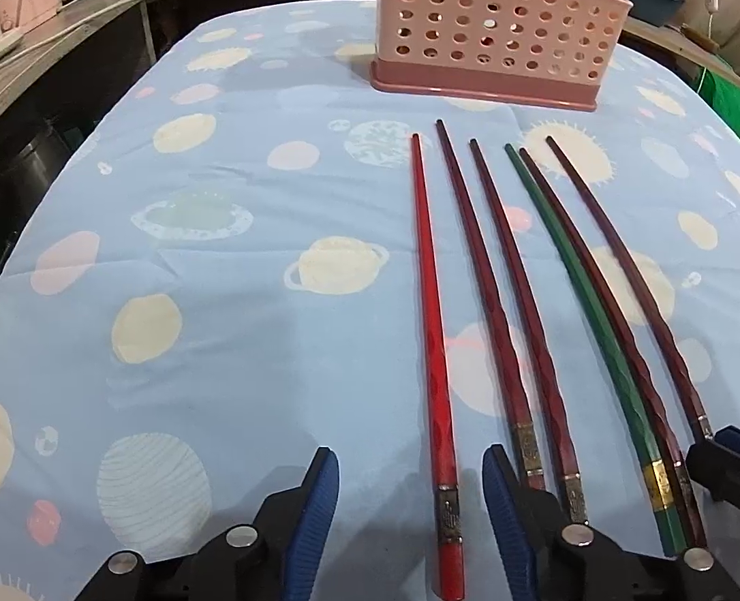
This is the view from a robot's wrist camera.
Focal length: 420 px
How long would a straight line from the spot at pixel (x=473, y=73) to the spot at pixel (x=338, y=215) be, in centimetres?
About 16.5 centimetres.
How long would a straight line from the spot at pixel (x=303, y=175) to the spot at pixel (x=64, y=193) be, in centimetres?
About 17.1 centimetres.
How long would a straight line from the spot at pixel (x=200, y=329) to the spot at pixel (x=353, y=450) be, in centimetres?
About 8.0 centimetres.
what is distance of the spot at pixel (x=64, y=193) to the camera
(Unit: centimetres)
About 22.2 centimetres.
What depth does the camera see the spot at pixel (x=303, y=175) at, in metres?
About 0.219 metres.
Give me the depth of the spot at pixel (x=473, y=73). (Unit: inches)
About 10.5 inches.
